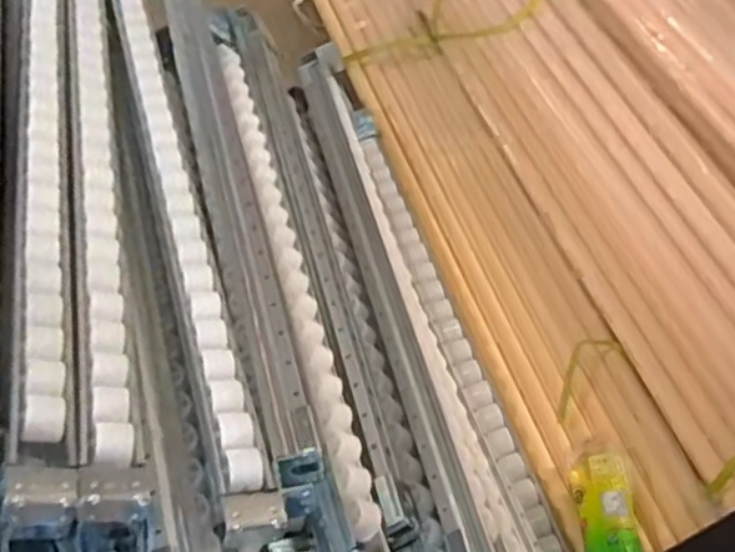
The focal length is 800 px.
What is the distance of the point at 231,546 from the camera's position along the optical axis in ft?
2.120

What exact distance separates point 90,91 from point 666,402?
0.732m

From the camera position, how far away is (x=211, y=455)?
67.4cm

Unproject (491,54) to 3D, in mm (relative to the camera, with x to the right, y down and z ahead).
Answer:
(210, -359, 1363)

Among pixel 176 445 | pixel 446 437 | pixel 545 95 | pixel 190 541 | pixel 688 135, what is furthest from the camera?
pixel 545 95

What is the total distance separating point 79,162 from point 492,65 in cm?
71.0

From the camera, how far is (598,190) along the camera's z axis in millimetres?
1099

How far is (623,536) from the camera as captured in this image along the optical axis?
72.8 centimetres

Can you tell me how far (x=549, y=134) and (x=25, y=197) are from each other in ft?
2.328

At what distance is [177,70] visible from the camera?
3.626ft

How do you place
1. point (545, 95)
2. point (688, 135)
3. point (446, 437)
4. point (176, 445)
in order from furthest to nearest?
point (545, 95) > point (688, 135) > point (446, 437) > point (176, 445)

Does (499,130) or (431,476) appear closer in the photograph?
(431,476)

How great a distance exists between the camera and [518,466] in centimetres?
84.7

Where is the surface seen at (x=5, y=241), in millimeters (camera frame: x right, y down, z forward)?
(-309, -23, 793)

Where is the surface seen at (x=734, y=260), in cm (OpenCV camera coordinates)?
(43.5, -2.2, 89.7)

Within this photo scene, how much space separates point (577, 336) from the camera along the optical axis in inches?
38.51

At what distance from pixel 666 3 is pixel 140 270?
2.930ft

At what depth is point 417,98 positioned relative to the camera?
139.8 cm

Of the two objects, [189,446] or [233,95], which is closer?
[189,446]

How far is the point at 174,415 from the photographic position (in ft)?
2.346

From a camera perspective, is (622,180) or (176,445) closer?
(176,445)

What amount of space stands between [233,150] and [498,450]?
1.438 feet

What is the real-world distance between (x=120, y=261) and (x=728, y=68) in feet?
2.747
